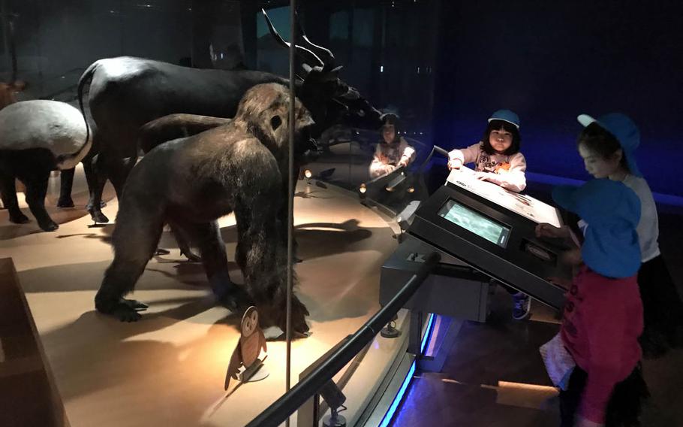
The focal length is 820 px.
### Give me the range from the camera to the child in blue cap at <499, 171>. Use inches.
It's about 178.0 inches away.

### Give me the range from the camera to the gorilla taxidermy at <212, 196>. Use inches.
It's about 154.7 inches away.

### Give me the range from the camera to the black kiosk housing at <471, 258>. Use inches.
It's about 132.4 inches away.

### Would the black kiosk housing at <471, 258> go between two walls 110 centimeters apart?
Yes

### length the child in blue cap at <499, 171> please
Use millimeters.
close to 1130 millimeters

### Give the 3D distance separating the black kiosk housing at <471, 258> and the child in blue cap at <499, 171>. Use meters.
~1.278 meters

